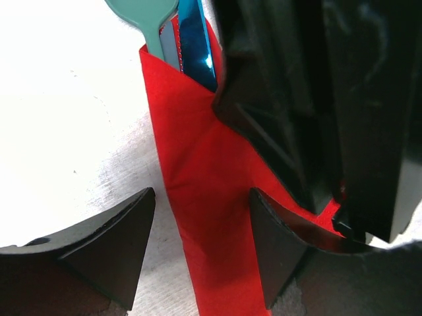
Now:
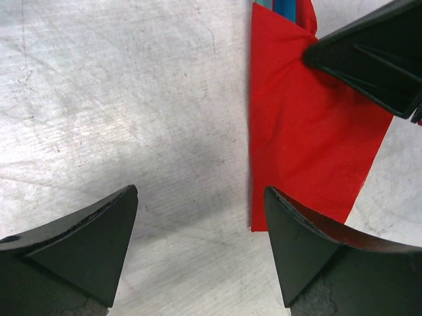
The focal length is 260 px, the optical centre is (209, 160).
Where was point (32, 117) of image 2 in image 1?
out of view
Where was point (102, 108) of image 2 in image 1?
out of view
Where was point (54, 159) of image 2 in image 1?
out of view
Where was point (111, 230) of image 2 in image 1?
on the gripper
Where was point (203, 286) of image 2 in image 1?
out of view
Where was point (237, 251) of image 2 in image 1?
out of view
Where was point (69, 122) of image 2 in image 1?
out of view
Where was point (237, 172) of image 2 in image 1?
[177, 277]
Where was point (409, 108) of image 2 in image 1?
moved
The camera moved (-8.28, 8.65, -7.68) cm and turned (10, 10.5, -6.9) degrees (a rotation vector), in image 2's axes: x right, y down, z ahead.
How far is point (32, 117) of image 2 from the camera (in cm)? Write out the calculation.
In image 1: out of view, so can't triangulate
Depth ≈ 16.7 cm
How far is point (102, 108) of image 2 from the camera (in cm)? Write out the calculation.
In image 1: out of view, so can't triangulate
Depth ≈ 18.2 cm
